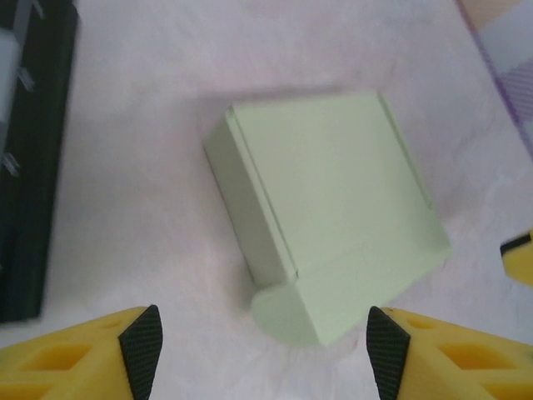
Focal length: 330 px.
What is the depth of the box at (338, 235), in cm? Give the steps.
Real size ≈ 14.4 cm
Endpoints: (299, 99), (363, 318)
Apparent size = √((363 - 299)² + (318 - 99)²) = 228 px
Distance from the camera = focal length · real size / apparent size = 330 · 14.4 / 228 = 20.8 cm
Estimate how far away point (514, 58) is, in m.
0.531
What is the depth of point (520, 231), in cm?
40.8
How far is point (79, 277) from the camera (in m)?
0.165
